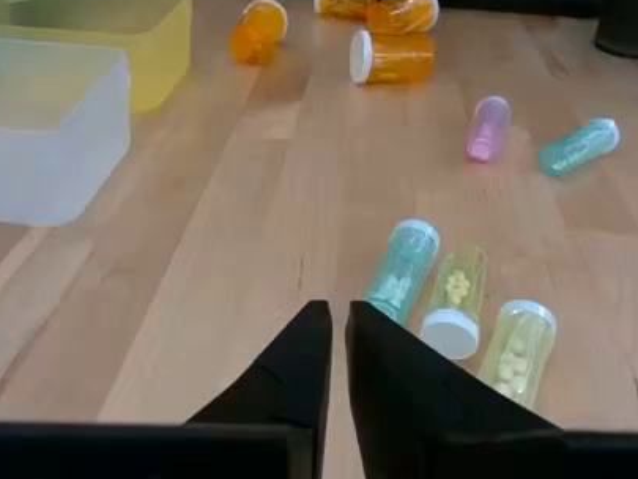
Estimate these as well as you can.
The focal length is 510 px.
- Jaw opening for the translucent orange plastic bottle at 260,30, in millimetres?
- about 43 mm
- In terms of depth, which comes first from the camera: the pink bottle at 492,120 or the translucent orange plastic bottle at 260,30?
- the pink bottle
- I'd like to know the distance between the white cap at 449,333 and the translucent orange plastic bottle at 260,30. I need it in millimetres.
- about 389 mm
